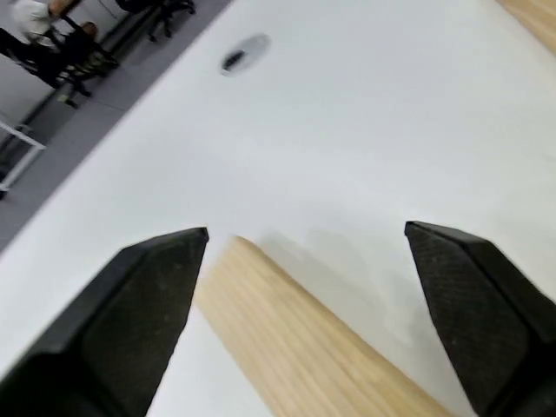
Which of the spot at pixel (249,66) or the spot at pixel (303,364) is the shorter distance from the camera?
spot at pixel (303,364)

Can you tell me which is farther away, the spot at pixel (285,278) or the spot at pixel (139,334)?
spot at pixel (285,278)

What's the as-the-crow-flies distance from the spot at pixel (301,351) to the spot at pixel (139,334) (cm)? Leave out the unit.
8.4

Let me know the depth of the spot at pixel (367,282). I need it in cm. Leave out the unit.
14.5

